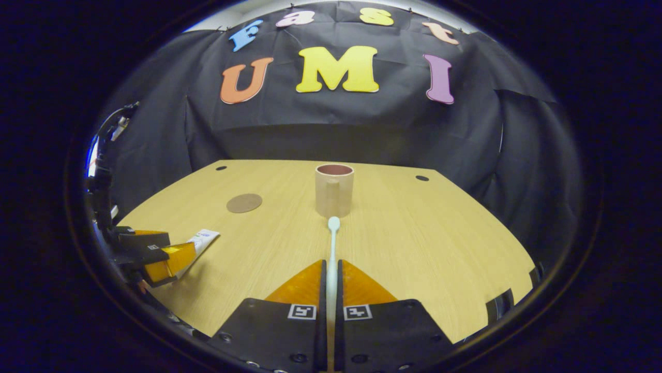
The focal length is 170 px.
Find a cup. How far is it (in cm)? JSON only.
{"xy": [327, 205], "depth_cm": 30.7}
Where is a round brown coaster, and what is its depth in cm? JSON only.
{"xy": [244, 202], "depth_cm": 36.1}
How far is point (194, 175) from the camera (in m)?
0.529
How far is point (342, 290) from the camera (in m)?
0.084
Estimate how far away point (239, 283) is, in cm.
16.6
